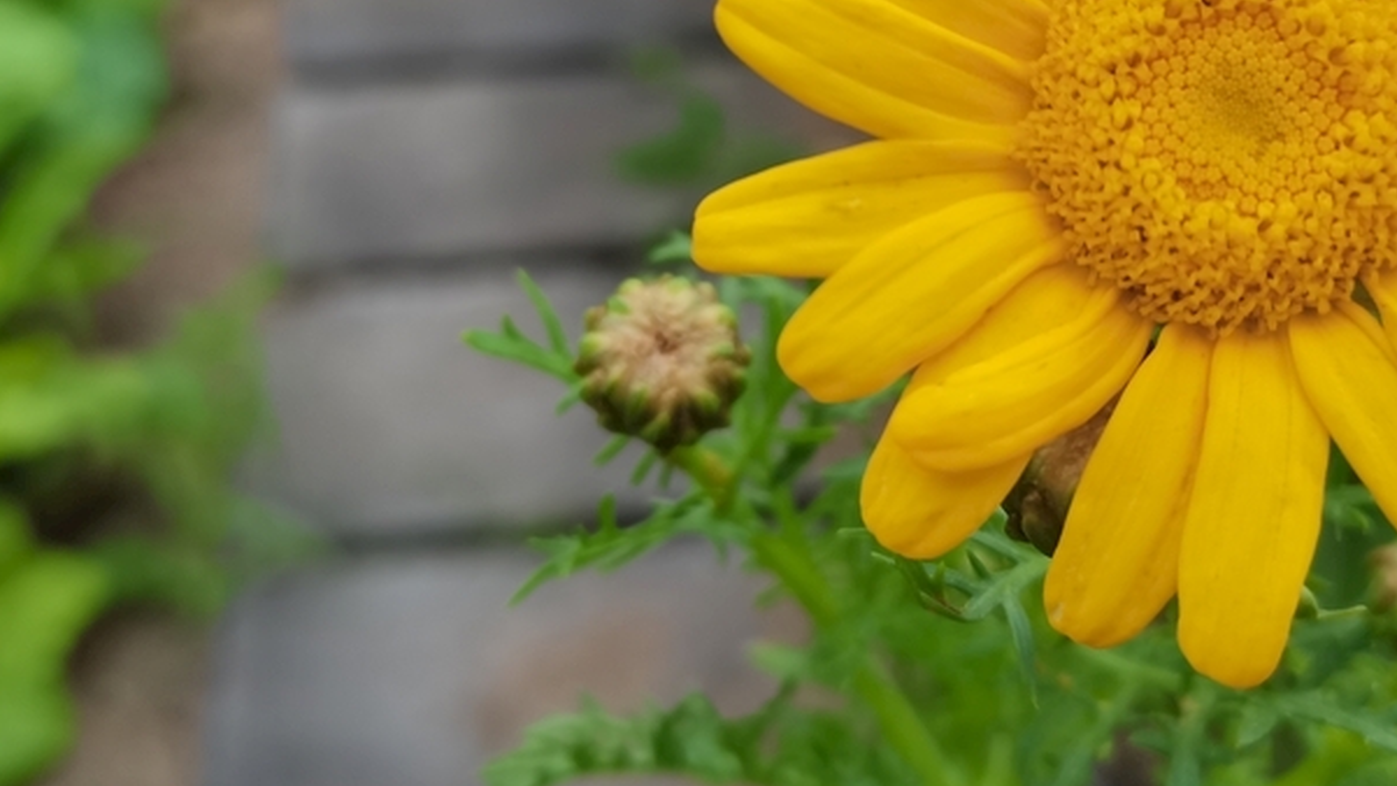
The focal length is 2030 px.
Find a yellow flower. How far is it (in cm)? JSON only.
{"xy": [1247, 119], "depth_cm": 11.6}
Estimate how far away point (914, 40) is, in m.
0.11
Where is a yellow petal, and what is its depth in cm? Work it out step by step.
Pixel: (1249, 510)
Endpoints: (1233, 684), (1267, 336)
Size in the image = sqrt((1267 - 1233)**2 + (684 - 336)**2) = 350 px
Real size ~ 1.9 cm
Distance from the camera = focal length * real size / size in the image = 2030 * 1.9 / 350 = 11.0 cm
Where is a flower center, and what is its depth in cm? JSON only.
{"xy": [1233, 122], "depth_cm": 11.7}
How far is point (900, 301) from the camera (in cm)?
10.9
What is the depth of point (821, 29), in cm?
11.0
